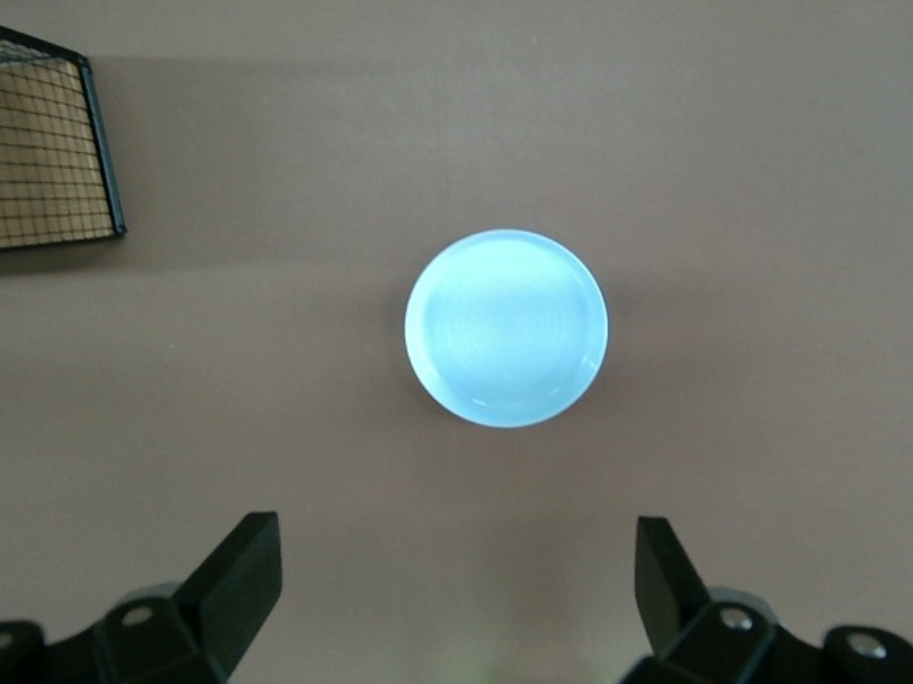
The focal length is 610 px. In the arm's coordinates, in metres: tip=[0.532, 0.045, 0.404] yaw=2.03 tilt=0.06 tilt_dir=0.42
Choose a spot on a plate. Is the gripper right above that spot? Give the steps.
Plate: pixel (506, 323)
Spot straight below the gripper: (489, 297)
Offset right in the picture ~ 0.015 m
Offset up in the picture ~ -0.024 m
Picture right, in the arm's axes = (cos(yaw), sin(yaw)) = (cos(2.03), sin(2.03)) = (-0.443, 0.896)
Picture up, in the arm's axes = (-sin(yaw), cos(yaw)) = (-0.896, -0.443)
Move = offset right * picture right + offset up * picture up = 0.015 * (-0.443, 0.896) + (-0.024) * (-0.896, -0.443) = (0.015, 0.024) m
Goal = tip + move = (0.532, 0.045) + (0.015, 0.024) = (0.547, 0.069) m
Length of the move = sqrt(0.015**2 + 0.024**2) = 0.028 m
Lined up (within 0.02 m)? 0.028 >= 0.02, so no
